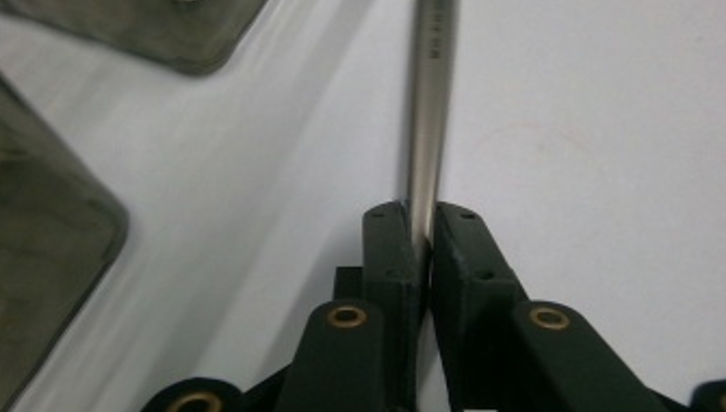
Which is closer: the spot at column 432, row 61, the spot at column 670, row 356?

the spot at column 670, row 356

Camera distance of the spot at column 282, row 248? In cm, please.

11.7 centimetres

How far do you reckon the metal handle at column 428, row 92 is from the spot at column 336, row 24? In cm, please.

3.9 centimetres

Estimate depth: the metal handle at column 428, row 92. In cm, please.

13.5 centimetres

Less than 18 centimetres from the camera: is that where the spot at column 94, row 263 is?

yes

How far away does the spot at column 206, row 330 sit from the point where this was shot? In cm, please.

10.8 centimetres

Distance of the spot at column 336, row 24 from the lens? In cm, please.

14.9 centimetres

